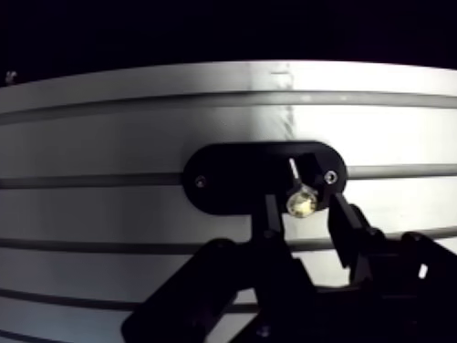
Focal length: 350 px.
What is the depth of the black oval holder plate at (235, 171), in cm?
22.3
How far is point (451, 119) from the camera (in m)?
0.219
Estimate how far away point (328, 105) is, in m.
0.218
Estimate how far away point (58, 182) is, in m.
0.234
